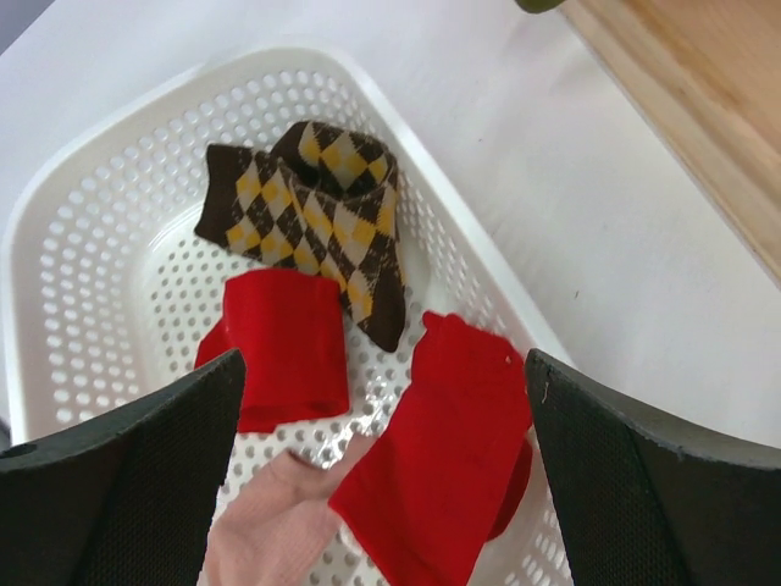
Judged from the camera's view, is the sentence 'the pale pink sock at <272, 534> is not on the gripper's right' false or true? true
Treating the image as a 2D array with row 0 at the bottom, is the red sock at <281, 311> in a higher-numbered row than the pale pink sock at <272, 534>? yes
